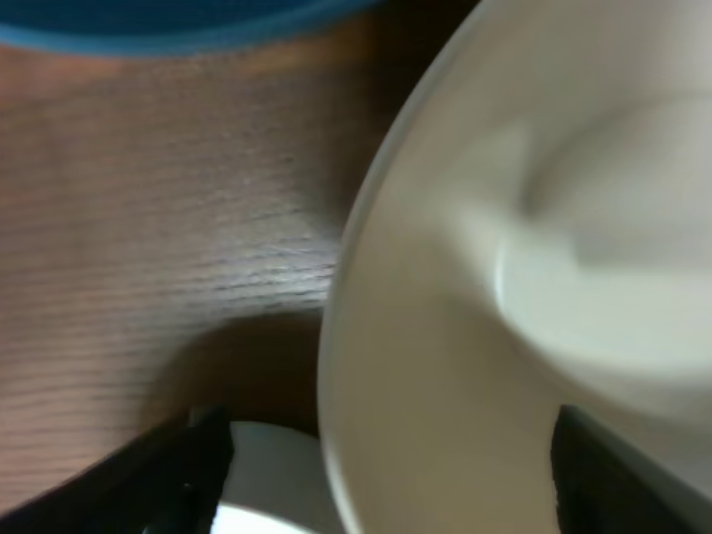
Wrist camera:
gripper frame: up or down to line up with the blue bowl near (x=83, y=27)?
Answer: In gripper coordinates, the vertical direction toward the blue bowl near (x=83, y=27) is up.
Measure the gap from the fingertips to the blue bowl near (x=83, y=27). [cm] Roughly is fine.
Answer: Measured at the fingertips, my distance to the blue bowl near (x=83, y=27) is 12 cm.
